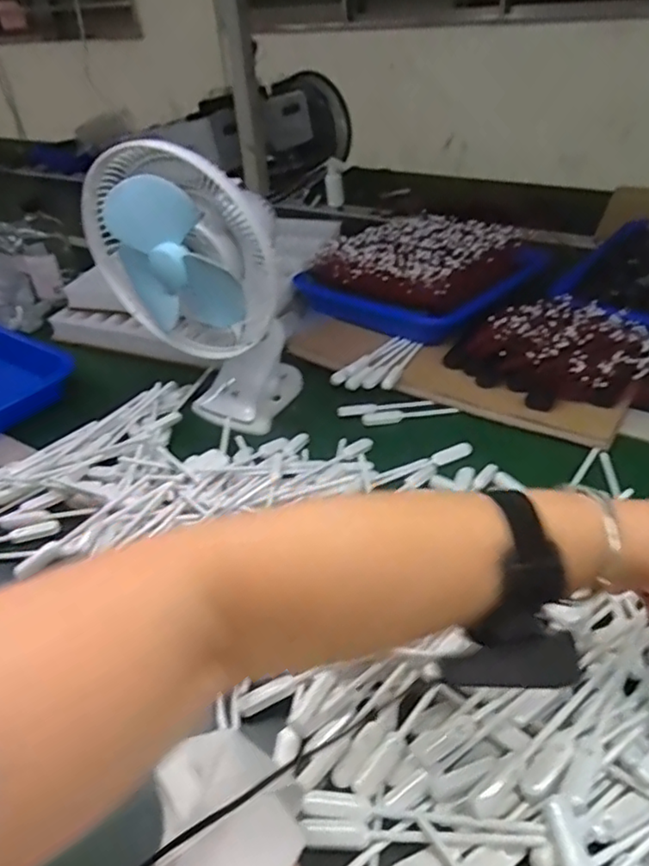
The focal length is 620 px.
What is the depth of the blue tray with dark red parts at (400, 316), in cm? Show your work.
Edge pixels: (293, 289), (548, 263)
Actual size ≈ 37.9 cm
Size in pixels = √((548 - 293)² + (289 - 263)²) = 256 px
Distance from the camera = focal length · actual size / size in pixels = 620 · 37.9 / 256 = 91.8 cm
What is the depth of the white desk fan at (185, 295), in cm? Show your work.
Edge pixels: (115, 144), (291, 403)
Actual size ≈ 33.7 cm
Size in pixels = √((291 - 115)² + (403 - 144)²) = 313 px
Distance from the camera = focal length · actual size / size in pixels = 620 · 33.7 / 313 = 66.8 cm
